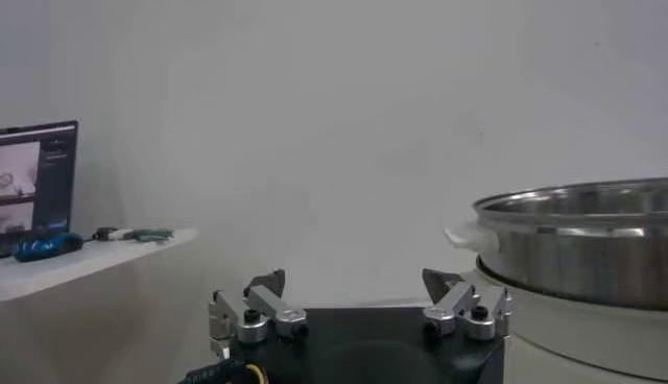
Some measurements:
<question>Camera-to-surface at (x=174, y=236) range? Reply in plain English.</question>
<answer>It's about 58.2 centimetres away.</answer>
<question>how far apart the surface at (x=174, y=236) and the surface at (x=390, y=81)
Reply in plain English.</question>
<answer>That's roughly 50.2 centimetres.</answer>
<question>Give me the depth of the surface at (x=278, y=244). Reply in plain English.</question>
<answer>Somewhere near 75.4 centimetres.</answer>
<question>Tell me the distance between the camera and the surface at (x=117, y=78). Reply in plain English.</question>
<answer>Looks like 78.5 centimetres.</answer>
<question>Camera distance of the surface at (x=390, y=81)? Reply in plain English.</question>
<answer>Somewhere near 69.5 centimetres.</answer>
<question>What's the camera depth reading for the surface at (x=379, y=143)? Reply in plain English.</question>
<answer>70.7 centimetres, roughly.</answer>
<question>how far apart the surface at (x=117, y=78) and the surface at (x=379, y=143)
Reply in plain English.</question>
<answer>My estimate is 62.2 centimetres.</answer>
